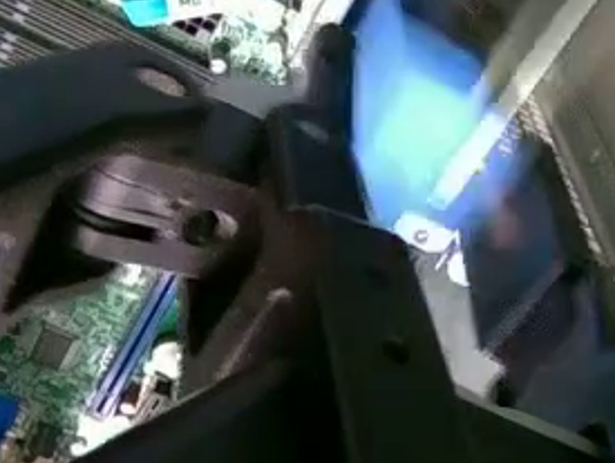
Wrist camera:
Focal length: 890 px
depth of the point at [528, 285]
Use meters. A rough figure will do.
0.13 meters.
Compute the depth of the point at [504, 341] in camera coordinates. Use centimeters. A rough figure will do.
13 centimeters.
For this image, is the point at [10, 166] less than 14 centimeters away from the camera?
Yes.
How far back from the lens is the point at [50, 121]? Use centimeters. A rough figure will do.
9 centimeters.
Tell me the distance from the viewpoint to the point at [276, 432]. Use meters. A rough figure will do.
0.08 meters.
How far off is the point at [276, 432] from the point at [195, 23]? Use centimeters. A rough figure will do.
24 centimeters.
